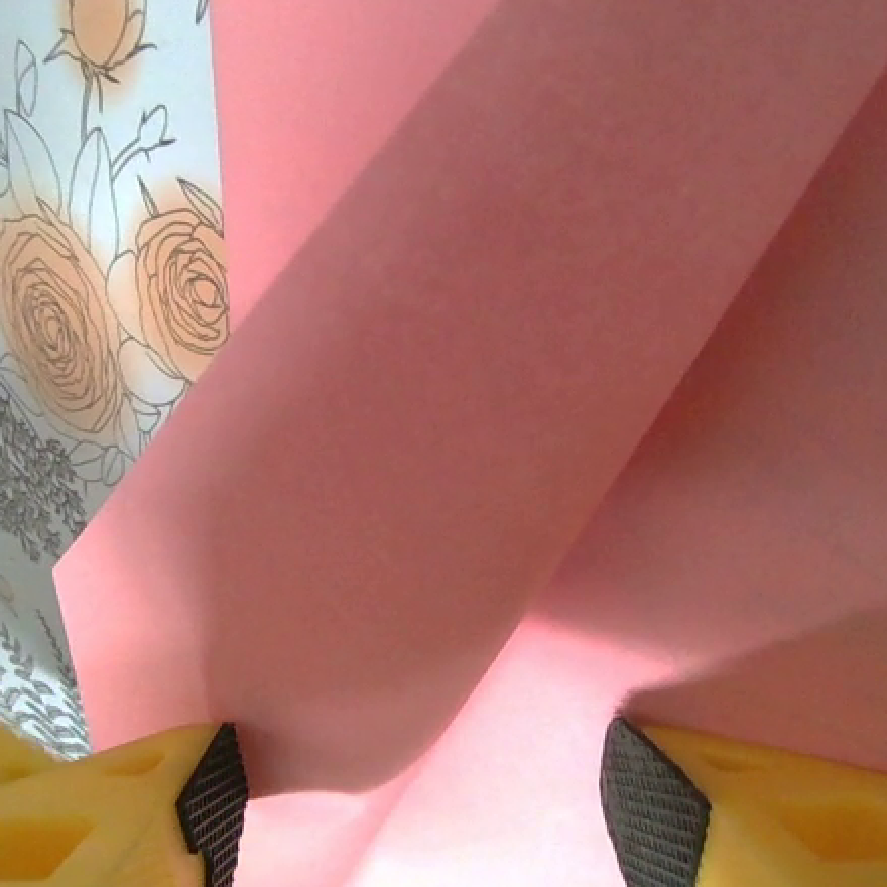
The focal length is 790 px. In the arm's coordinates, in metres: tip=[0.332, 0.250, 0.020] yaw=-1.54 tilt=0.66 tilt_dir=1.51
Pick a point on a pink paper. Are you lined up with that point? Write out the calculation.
Pink paper: pixel (559, 192)
Where the gripper would land if lowered vertically: (461, 733)
Offset right in the image ≈ 0.012 m
Offset up in the image ≈ 0.063 m
Image right, in the arm's axes = (cos(yaw), sin(yaw)) = (cos(-1.54), sin(-1.54)) = (0.031, -1.000)
Image up, in the arm's axes = (-sin(yaw), cos(yaw)) = (1.000, 0.031)
Move = offset right * image right + offset up * image up = 0.012 * (0.031, -1.000) + 0.063 * (1.000, 0.031) = (0.063, -0.010) m
Goal = tip + move = (0.332, 0.250) + (0.063, -0.010) = (0.395, 0.240) m
Distance to move = sqrt(0.063^2 + (-0.010)^2) = 0.064 m
Lined up (within 0.02 m)? 0.064 >= 0.02, so no
